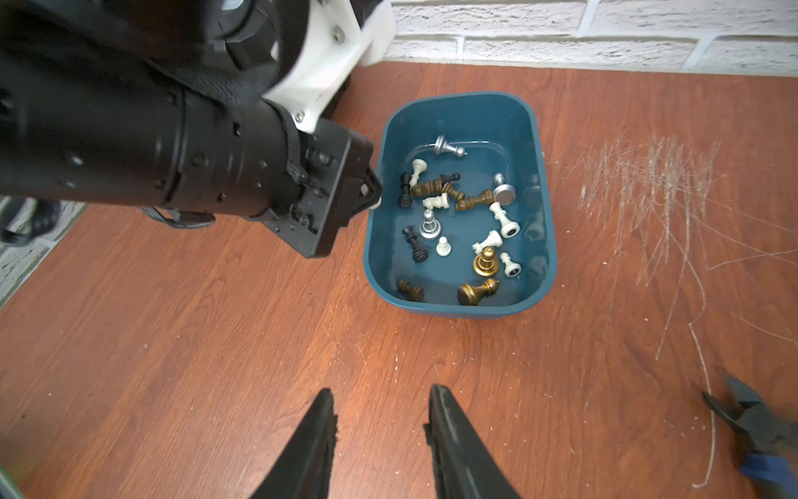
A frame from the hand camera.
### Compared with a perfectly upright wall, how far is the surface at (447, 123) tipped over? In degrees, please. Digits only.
7

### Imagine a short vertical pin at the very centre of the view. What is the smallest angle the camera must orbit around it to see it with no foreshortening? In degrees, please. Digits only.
61

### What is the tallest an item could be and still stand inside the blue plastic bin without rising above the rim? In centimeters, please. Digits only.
6.2

